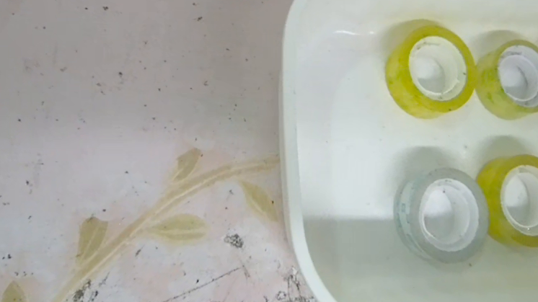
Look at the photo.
Relative to the lowest tape roll at pixel (518, 180), where is the yellow roll at pixel (431, 51) along the camera's left/right, up/down and forward/back axes?
A. left: 2.0 inches / up: 2.8 inches / forward: 0.1 inches
B. left: 2.0 inches / down: 2.8 inches / forward: 0.1 inches
C. right: 2.0 inches / down: 2.8 inches / forward: 0.1 inches
D. right: 2.0 inches / up: 2.8 inches / forward: 0.1 inches

A

Does the yellow roll at pixel (431, 51) come in wider than 4.8 inches?
A. No
B. Yes

A

